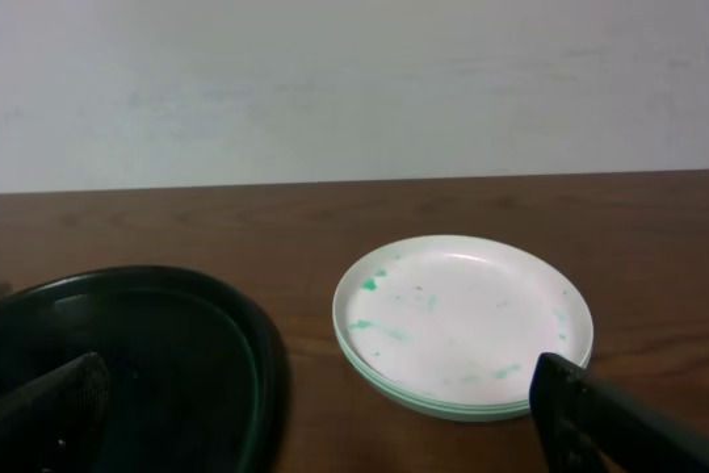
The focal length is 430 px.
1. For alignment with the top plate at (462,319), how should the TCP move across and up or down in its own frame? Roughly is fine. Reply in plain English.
In the gripper's frame, pointing the fingers straight at the top plate at (462,319) calls for a shift of 11 centimeters to the right and 13 centimeters down.
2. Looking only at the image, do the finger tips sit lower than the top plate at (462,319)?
Yes.
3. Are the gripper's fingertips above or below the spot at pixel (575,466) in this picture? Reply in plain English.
In the picture, the gripper's fingertips are above the spot at pixel (575,466).
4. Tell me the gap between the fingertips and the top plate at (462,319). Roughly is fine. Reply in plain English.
Measured from the fingertips, the top plate at (462,319) is 26 centimeters away.
